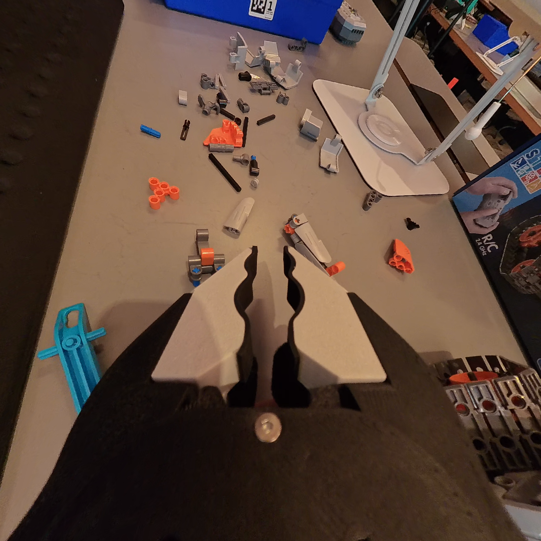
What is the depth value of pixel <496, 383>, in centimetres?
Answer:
11.9 centimetres
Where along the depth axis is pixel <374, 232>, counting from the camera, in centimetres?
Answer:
24.9 centimetres
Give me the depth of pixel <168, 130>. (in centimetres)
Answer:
21.6 centimetres
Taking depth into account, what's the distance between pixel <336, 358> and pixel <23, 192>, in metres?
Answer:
0.192 metres
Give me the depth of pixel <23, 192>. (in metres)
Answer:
0.133 metres
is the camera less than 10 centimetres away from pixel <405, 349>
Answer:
yes
